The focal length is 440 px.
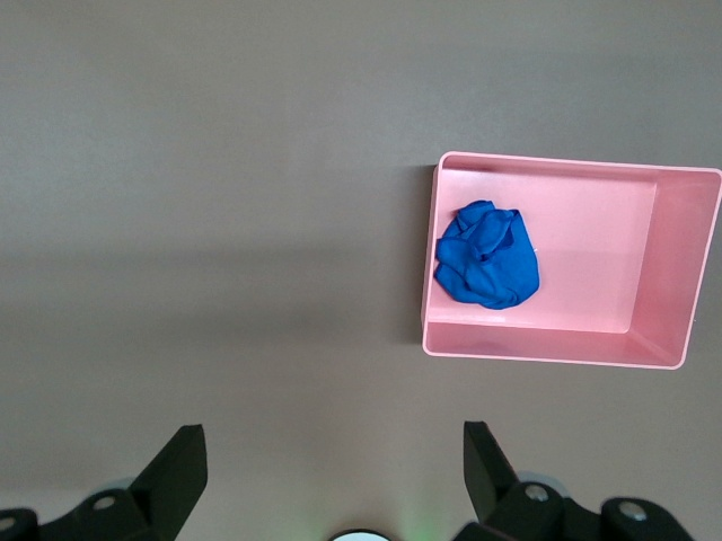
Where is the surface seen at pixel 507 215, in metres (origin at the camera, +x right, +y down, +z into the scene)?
(0.188, -0.074, 0.570)

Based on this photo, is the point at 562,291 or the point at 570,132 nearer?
the point at 570,132

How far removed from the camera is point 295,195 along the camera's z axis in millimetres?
597

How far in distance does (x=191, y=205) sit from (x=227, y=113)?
13.5cm

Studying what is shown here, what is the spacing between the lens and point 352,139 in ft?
1.905

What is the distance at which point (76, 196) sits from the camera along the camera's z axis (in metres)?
0.602

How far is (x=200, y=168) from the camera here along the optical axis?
0.592 m

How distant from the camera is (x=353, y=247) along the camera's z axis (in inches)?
24.03

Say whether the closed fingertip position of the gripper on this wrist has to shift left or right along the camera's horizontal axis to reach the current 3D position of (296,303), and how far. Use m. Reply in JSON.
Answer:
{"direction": "left", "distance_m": 0.086}

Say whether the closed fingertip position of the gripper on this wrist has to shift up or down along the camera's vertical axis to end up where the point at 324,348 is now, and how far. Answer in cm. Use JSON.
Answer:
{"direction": "down", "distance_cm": 5.3}

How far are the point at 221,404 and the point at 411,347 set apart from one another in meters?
0.301

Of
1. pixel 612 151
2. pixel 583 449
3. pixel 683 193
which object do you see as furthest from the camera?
pixel 583 449

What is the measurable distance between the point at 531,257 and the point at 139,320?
0.568 m

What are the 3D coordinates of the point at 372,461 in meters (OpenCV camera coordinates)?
(0.014, 0.296, 0.679)

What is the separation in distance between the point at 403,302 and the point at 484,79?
31.7cm

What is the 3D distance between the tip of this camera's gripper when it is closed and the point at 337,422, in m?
0.531

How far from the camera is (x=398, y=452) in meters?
0.675

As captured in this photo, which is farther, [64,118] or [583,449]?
[583,449]

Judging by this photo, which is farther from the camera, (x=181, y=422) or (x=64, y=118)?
(x=181, y=422)

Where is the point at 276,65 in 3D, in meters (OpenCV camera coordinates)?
(-0.112, -0.268, 0.563)

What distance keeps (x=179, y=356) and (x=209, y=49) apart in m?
0.431

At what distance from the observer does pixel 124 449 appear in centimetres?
68.2

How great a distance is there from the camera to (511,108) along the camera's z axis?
57.0 centimetres

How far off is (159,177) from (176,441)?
1.779ft

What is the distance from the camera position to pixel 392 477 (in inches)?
26.94

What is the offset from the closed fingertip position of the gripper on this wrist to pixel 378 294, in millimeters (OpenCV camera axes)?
(32, -28, 460)

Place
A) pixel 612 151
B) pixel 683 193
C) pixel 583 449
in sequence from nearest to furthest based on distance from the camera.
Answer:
1. pixel 683 193
2. pixel 612 151
3. pixel 583 449
